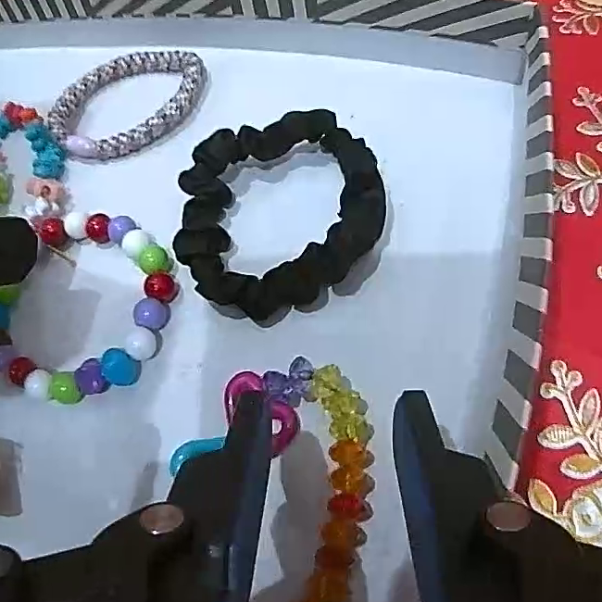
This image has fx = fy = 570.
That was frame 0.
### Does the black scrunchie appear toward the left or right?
left

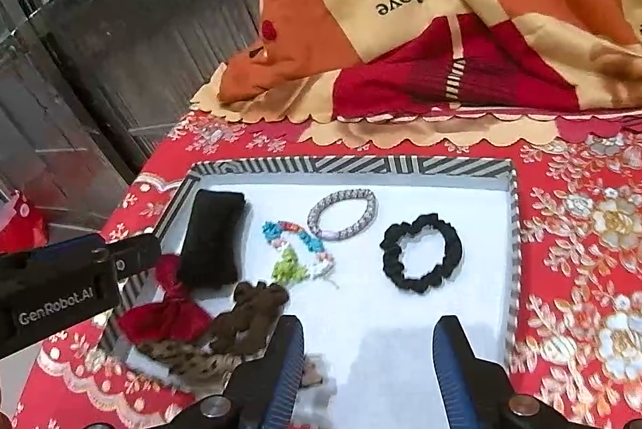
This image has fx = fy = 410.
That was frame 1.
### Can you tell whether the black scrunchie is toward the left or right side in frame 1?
right

